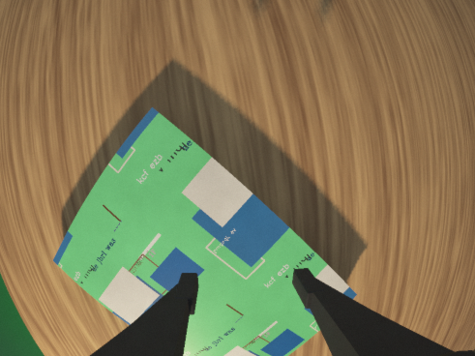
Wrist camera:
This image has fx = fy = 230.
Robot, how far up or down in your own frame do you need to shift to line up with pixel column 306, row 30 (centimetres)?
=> A correction of 16 centimeters up.
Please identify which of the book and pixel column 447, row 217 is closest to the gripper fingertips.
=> That's the book.
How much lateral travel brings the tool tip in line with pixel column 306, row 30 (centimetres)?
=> 6 centimeters to the right.
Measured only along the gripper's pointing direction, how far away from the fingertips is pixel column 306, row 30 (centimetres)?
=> 8 centimeters more.
